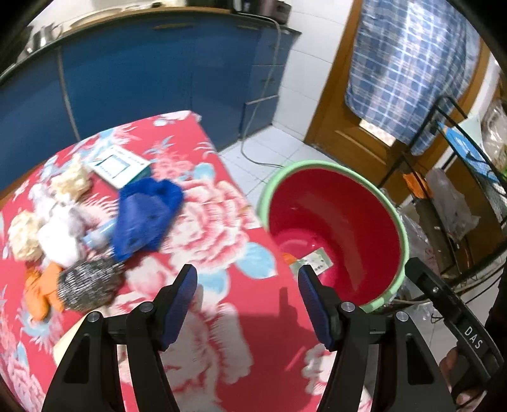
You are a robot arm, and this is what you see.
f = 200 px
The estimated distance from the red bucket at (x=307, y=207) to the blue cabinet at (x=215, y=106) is 0.709 m.
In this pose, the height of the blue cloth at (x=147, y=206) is 0.044 m.
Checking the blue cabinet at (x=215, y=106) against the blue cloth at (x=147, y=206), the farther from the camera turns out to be the blue cabinet.
